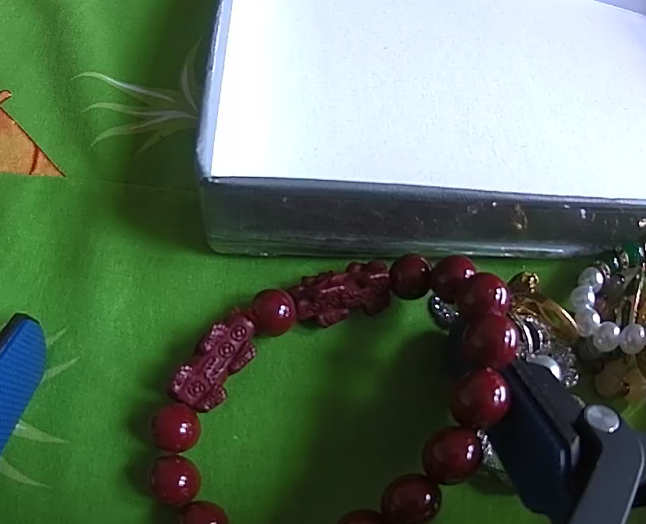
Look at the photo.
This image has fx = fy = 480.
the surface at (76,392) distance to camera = 10 cm
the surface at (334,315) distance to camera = 12 cm
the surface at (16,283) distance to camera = 11 cm
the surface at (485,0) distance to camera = 20 cm
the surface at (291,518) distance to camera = 10 cm
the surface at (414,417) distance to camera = 11 cm
